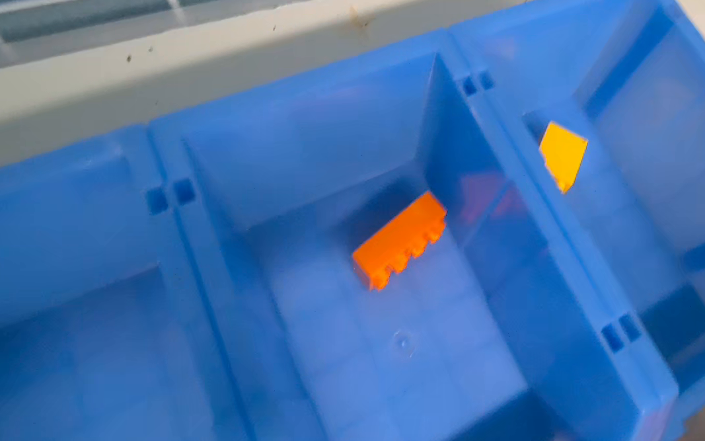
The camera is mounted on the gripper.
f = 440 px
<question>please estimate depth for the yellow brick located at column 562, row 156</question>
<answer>11.8 inches or so.</answer>
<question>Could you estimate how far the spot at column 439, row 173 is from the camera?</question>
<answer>Its depth is about 11.2 inches.</answer>
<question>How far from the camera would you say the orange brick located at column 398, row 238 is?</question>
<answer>Maybe 10.9 inches.</answer>
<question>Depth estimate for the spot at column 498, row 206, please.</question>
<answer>About 8.8 inches from the camera.</answer>
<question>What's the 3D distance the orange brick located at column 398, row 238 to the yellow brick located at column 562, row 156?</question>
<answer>Somewhere around 5.4 inches.</answer>
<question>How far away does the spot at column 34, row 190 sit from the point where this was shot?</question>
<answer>8.5 inches from the camera.</answer>
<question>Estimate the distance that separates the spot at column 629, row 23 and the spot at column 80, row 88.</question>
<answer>I'd say 14.9 inches.</answer>
